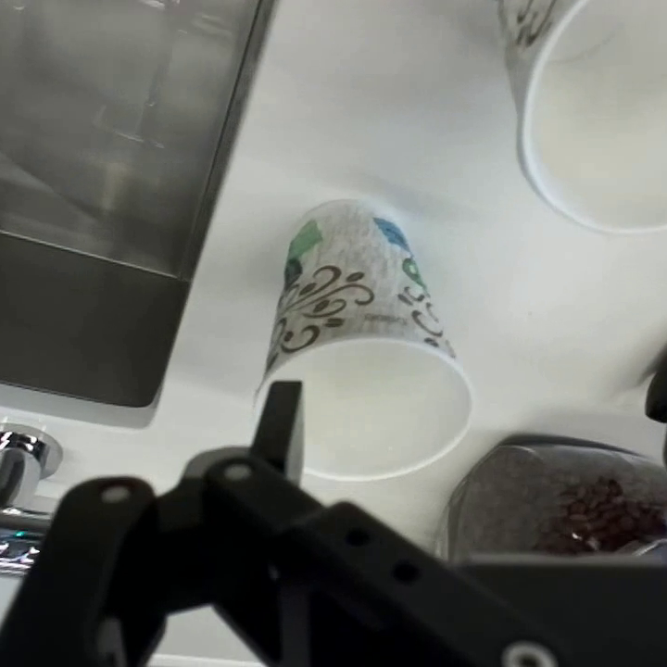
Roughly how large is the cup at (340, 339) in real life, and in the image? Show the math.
Actual span ~ 12.1 cm
Endpoints: (295, 235), (399, 474)
Apparent span = sqrt((399 - 295)**2 + (474 - 235)**2) = 261 px
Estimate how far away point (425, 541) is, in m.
0.554
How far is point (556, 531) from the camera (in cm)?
38.9
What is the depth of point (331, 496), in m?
0.508
